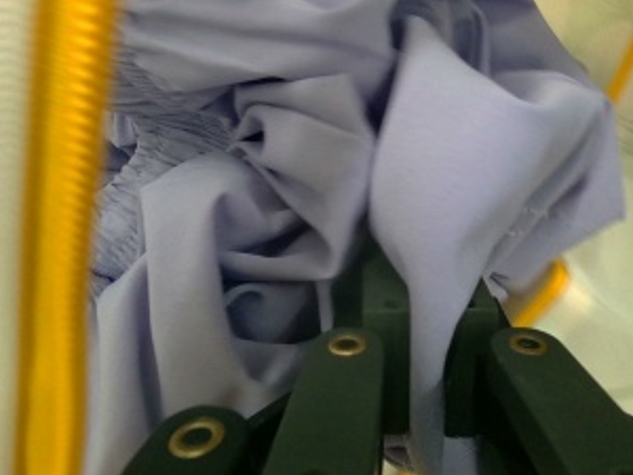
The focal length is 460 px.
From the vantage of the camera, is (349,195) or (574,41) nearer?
(349,195)

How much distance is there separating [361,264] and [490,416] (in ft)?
0.123

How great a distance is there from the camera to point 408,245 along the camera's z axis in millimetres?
82

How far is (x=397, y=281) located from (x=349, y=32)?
48mm

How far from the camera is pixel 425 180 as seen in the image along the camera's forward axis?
0.264 ft

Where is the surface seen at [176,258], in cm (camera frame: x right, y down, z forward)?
(-2.7, 0.4, 9.5)

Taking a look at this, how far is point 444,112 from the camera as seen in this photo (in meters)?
0.081

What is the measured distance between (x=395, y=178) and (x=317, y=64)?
0.088 ft

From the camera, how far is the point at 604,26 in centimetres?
20.0

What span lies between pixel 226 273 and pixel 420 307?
42 millimetres

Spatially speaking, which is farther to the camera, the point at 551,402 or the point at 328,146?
the point at 328,146

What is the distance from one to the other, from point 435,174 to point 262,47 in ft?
0.132

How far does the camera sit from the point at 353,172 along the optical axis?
0.295 ft

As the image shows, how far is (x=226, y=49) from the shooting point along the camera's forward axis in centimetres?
8.8

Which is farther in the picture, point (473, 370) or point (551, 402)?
point (473, 370)

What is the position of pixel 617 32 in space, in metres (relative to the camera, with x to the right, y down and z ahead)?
(0.138, -0.094, 0.196)

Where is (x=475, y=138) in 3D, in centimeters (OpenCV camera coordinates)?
(2.8, -1.7, 7.8)

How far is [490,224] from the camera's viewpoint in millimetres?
79

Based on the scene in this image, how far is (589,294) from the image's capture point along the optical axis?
171 mm

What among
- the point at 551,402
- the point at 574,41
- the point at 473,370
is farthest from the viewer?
the point at 574,41

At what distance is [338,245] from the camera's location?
0.308 ft

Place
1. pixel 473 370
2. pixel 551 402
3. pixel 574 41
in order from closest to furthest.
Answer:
1. pixel 551 402
2. pixel 473 370
3. pixel 574 41

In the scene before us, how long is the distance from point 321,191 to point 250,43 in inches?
1.20
